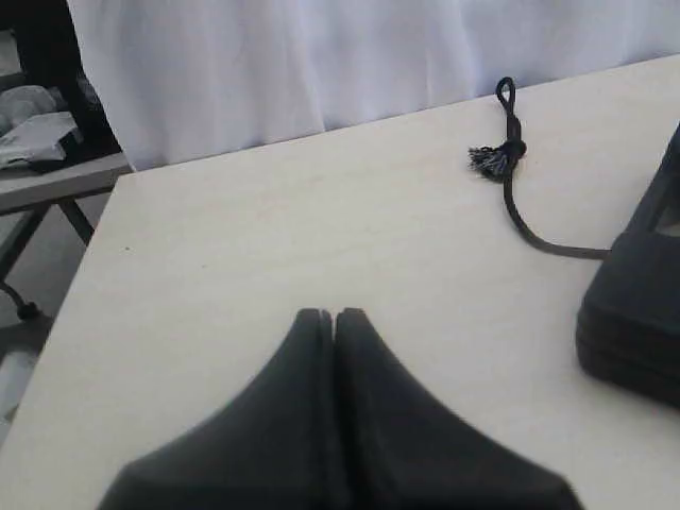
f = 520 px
Are the camera and the case @ (638, 308) separated by more than 10 cm? True or false? Answer: true
How much distance separates the camera from the tuft @ (489, 159)? Answer: 53.6 cm
which is nearer, point (475, 390) or point (438, 92) Answer: point (475, 390)
Which has the larger distance to the camera, point (47, 139) or point (321, 27)? Answer: point (47, 139)
What depth does the camera see point (276, 183) at? Answer: 59.4 cm
What's the z-distance of point (423, 58) from the camera? Answer: 64.5 cm
